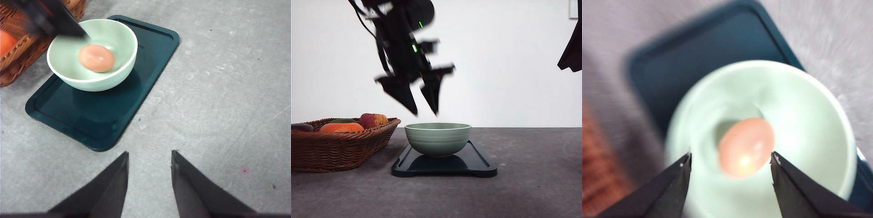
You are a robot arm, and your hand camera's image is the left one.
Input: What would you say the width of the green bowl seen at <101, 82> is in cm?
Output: 12.8
